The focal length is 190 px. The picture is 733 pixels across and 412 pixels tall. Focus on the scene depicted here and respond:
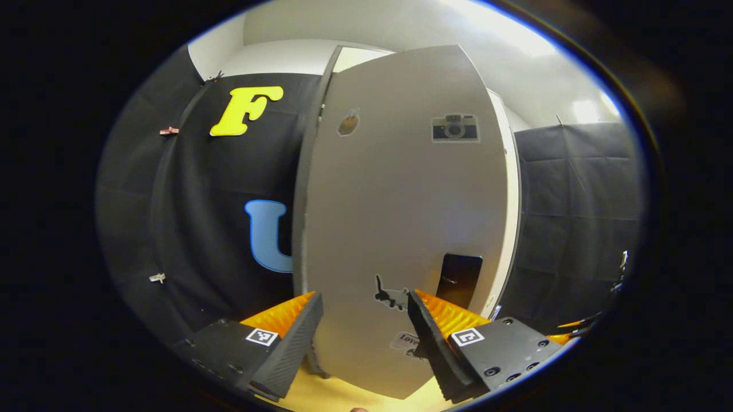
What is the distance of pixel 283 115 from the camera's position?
576mm

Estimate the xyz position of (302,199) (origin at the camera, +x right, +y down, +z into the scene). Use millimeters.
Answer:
(-102, -14, 286)

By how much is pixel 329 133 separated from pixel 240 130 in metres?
0.565

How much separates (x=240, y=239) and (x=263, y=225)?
0.393 ft

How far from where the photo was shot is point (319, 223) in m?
0.264

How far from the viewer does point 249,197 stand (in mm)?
558

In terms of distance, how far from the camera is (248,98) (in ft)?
1.762

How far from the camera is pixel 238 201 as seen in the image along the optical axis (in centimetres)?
54.7

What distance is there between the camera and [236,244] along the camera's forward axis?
545 mm

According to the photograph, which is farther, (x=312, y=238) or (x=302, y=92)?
(x=302, y=92)

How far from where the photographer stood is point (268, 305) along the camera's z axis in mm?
568

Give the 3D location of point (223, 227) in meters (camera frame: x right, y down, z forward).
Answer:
(-0.532, 0.088, 0.531)

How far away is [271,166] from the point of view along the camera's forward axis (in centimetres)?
57.4

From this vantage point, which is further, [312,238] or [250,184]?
[250,184]

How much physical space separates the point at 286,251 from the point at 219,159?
48.7 cm

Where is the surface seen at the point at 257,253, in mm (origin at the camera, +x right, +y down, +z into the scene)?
(-387, 192, 558)

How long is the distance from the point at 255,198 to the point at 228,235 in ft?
0.653

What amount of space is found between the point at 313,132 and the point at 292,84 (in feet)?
1.907

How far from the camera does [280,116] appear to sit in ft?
1.884

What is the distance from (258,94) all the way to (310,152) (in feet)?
2.139
